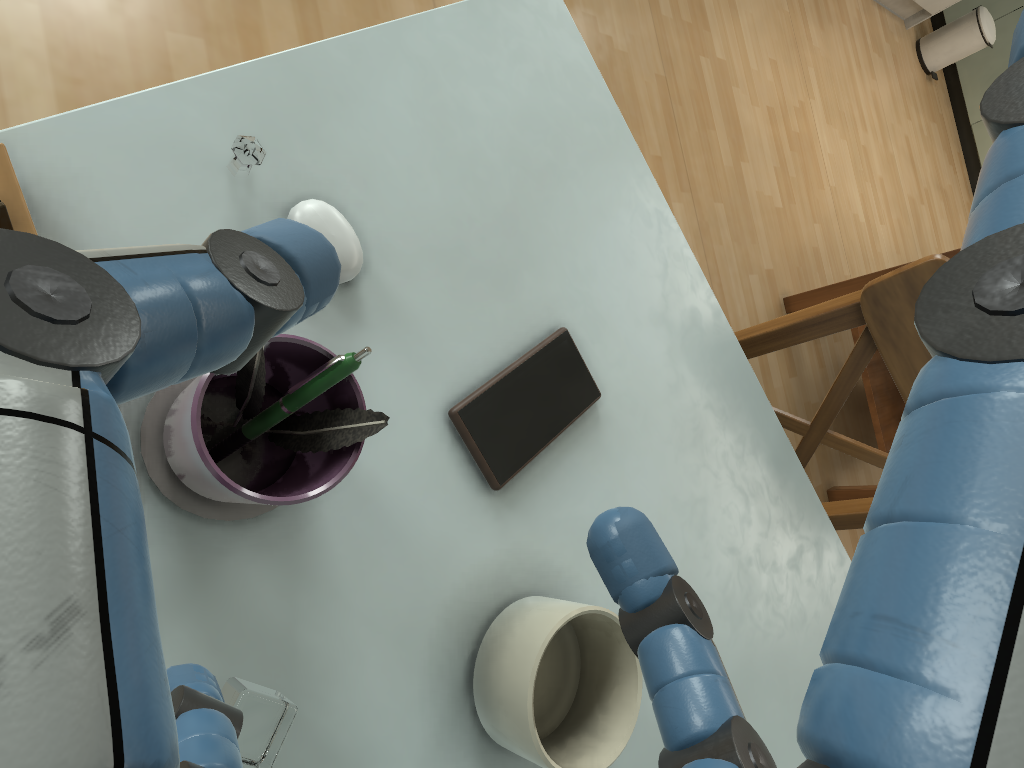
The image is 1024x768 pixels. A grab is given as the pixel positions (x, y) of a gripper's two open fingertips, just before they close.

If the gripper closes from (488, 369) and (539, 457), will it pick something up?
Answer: Yes

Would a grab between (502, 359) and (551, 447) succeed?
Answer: Yes

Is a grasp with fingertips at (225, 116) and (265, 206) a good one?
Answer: Yes

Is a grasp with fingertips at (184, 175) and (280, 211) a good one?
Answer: No

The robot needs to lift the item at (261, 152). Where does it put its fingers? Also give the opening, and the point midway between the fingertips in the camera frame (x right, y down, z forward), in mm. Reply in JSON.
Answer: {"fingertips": [[210, 143], [270, 181]], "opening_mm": 41, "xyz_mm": [-180, -147, 402]}

